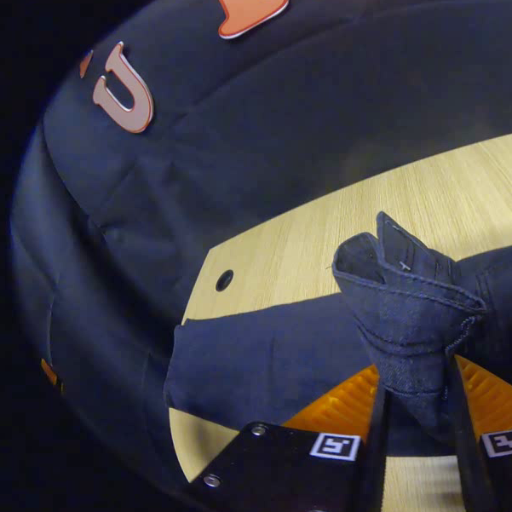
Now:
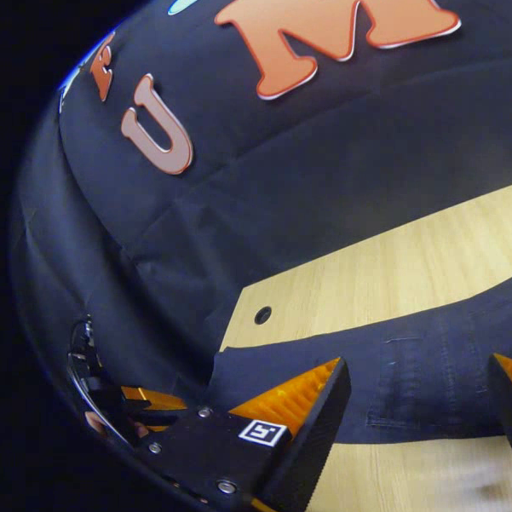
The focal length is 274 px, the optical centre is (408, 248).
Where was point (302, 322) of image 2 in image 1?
[264, 288]
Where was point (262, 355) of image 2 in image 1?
[222, 328]
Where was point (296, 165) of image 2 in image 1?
[261, 105]
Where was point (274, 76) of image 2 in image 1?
[239, 15]
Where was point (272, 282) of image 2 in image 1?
[237, 241]
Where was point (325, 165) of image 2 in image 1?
[294, 103]
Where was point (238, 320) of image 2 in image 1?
[200, 288]
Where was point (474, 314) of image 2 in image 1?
[470, 285]
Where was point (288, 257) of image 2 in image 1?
[257, 214]
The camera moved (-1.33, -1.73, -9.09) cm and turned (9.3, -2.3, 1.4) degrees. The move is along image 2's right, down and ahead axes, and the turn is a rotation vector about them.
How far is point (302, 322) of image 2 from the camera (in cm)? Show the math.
In image 1: (264, 288)
Lens distortion: too large to triangulate
Depth ~ 49.2 cm
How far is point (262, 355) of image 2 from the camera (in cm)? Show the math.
In image 1: (222, 328)
Lens distortion: too large to triangulate
Depth ~ 43.5 cm
